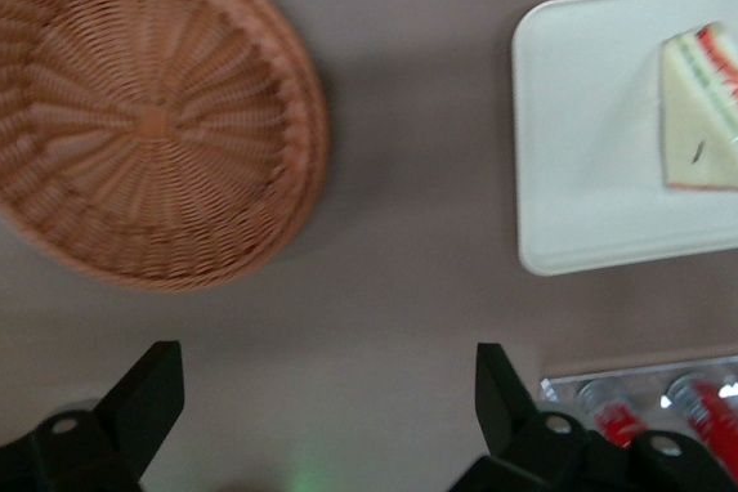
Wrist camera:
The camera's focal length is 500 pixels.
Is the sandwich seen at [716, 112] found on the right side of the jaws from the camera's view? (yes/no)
Yes.
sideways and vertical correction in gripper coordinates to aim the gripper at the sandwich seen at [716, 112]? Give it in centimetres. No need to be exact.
Shift 29 centimetres right and 7 centimetres up.
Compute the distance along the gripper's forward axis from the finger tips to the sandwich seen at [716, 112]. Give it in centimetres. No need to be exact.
25 centimetres from the fingertips.
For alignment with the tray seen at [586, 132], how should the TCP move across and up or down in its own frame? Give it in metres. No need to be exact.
It's 0.21 metres right and 0.06 metres up in the gripper's frame.
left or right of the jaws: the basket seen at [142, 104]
Confirmed: left.
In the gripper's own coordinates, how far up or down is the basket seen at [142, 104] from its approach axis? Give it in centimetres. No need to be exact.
Move 8 centimetres up.
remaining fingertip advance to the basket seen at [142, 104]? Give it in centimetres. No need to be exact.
28 centimetres along the approach axis.
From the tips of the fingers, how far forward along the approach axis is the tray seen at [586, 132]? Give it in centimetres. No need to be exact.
Still 31 centimetres.
